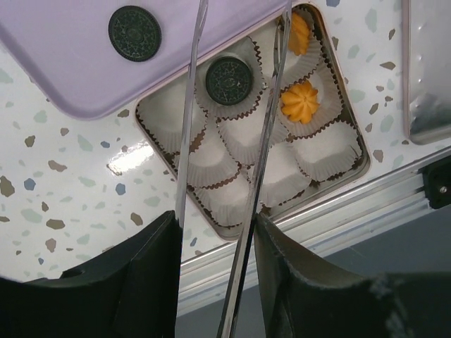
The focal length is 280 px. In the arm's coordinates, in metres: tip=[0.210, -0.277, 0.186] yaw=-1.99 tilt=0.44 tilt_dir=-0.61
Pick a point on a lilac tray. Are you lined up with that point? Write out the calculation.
Lilac tray: at (57, 38)
Going straight down, the gripper lands at: (207, 138)
Offset right in the picture ~ -0.137 m
Offset up in the picture ~ 0.093 m
Picture right, in the arm's axes = (cos(yaw), sin(yaw)) = (cos(-1.99), sin(-1.99)) = (-0.407, -0.913)
Picture up, in the arm's axes = (-sin(yaw), cos(yaw)) = (0.913, -0.407)
Move = offset right * picture right + offset up * picture up = -0.137 * (-0.407, -0.913) + 0.093 * (0.913, -0.407) = (0.141, 0.087) m
New position = tip + move = (0.210, -0.277) + (0.141, 0.087) = (0.351, -0.190) m
Length of the move = sqrt(0.141**2 + 0.087**2) = 0.166 m
Lined up (within 0.02 m)? 0.166 >= 0.02, so no
